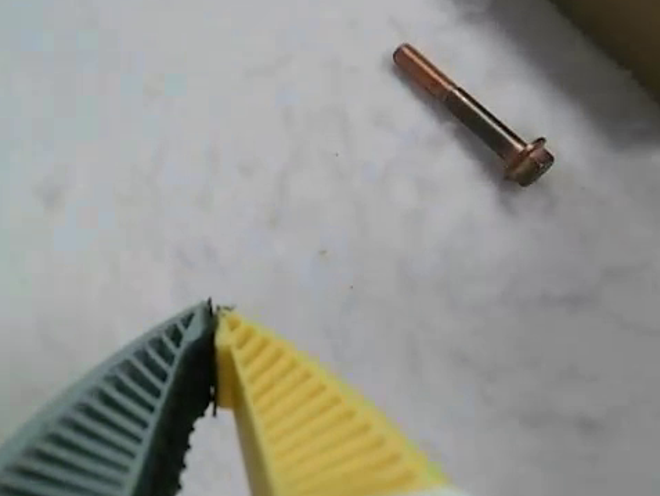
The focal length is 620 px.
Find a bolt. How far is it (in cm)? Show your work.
Position in the image: (471, 115)
Edge pixels: (398, 69), (545, 173)
Size in pixels = √((545 − 398)² + (173 − 69)²) = 180 px
Real size ≈ 6.8 cm
Distance = focal length × real size ÷ size in pixels = 620 × 6.8 ÷ 180 = 23.4 cm
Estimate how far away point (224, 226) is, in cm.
24.8
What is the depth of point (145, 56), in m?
0.273
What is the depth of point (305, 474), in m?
0.083
